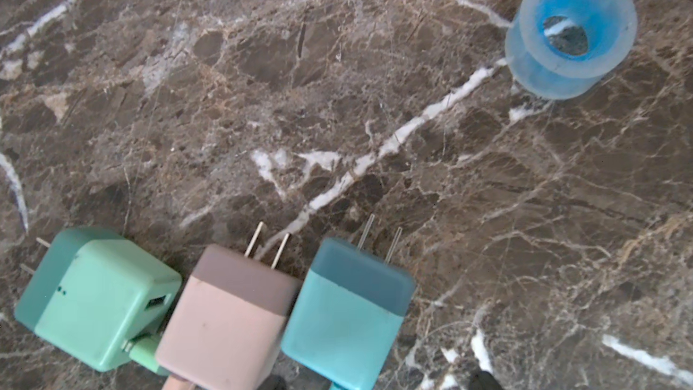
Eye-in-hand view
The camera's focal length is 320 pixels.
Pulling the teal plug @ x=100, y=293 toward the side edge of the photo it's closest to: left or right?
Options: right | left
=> left
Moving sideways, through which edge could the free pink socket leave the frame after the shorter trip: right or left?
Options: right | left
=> left
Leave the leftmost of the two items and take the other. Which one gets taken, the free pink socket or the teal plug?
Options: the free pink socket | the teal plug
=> the free pink socket
